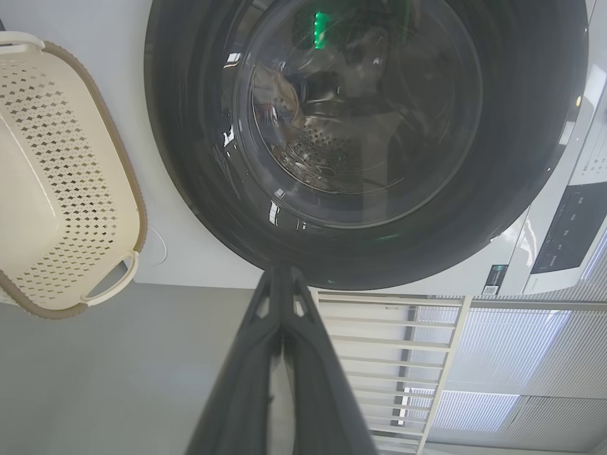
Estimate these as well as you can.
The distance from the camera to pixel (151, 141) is 42 centimetres.
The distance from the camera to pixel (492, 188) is 37 centimetres.
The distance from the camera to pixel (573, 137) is 36 centimetres.
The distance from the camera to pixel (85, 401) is 51 centimetres.
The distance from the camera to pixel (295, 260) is 45 centimetres.
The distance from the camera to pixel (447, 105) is 37 centimetres.
